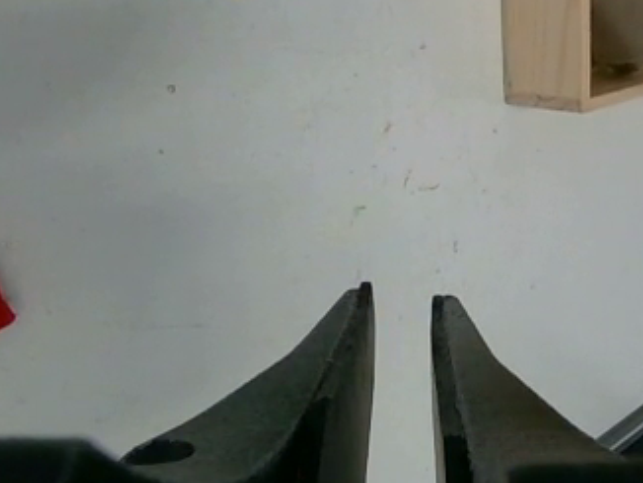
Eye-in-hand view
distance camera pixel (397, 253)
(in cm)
36.9
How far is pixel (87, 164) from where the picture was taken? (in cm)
27.4
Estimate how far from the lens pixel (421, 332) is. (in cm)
38.9
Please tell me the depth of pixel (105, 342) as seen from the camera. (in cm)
29.2
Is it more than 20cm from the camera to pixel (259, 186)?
Yes
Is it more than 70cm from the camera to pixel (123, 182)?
No
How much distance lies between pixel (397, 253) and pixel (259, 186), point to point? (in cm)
8.5
